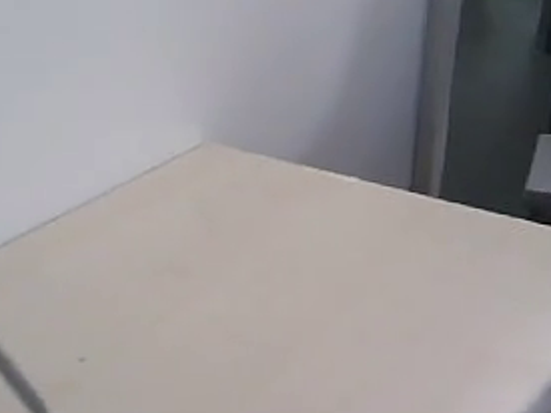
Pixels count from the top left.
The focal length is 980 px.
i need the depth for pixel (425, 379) Approximately 58.0cm
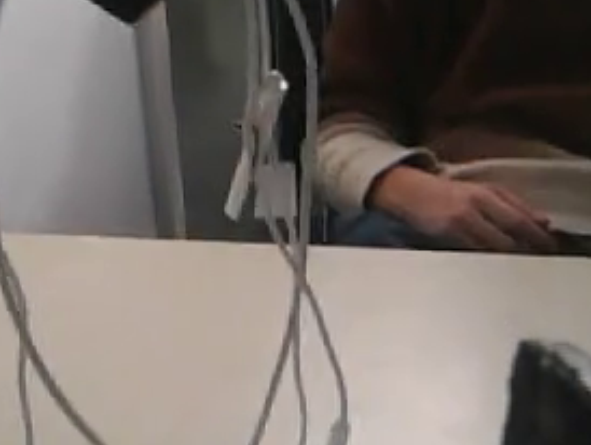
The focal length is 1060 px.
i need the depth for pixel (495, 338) Approximately 78.1cm
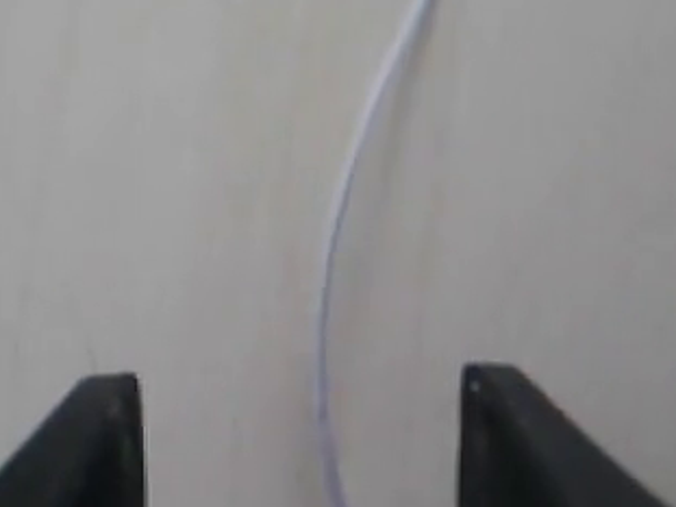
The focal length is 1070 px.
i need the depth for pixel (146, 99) Approximately 16.6cm
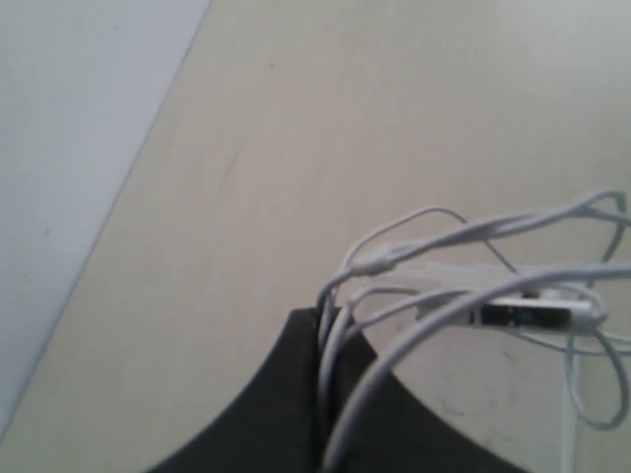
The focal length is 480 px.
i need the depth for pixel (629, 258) Approximately 22.3cm
